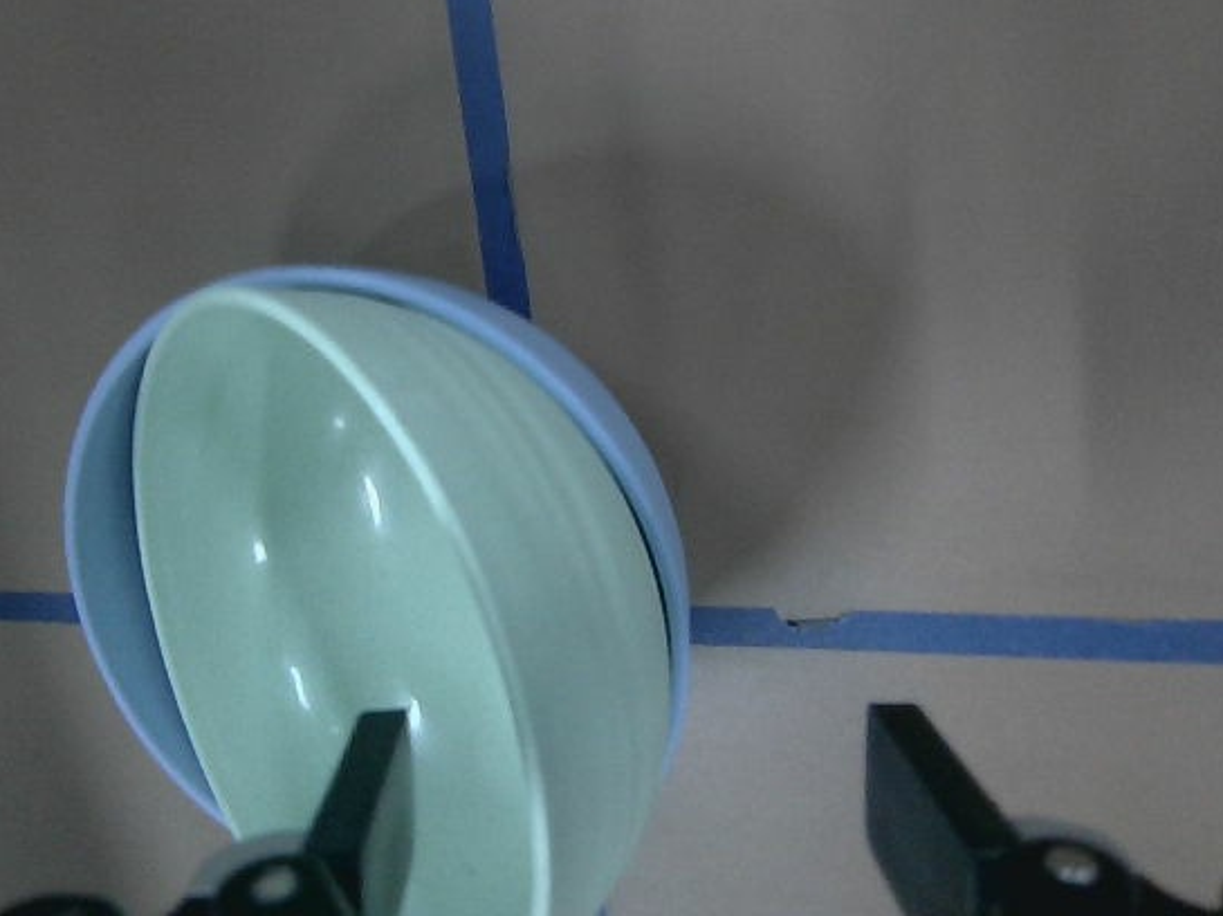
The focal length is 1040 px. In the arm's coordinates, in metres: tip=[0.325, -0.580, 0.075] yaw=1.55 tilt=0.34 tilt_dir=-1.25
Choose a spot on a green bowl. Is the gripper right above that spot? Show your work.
Green bowl: at (353, 580)
Where the gripper would land: (640, 746)
Gap right in the image: about -0.085 m
Gap up in the image: about -0.006 m, after correcting for the viewing angle (in raw pixels, the point is above the landing spot)
Image right, in the arm's axes = (cos(yaw), sin(yaw)) = (cos(1.55), sin(1.55)) = (0.021, 1.000)
Image up, in the arm's axes = (-sin(yaw), cos(yaw)) = (-1.000, 0.021)
Move = gap right * image right + gap up * image up = -0.085 * (0.021, 1.000) + (-0.006) * (-1.000, 0.021) = (0.004, -0.085) m
Goal = tip + move = (0.325, -0.580) + (0.004, -0.085) = (0.329, -0.665) m
Length of the move = sqrt(0.004^2 + (-0.085)^2) = 0.085 m
Lined up (within 0.02 m)? 0.085 >= 0.02, so no
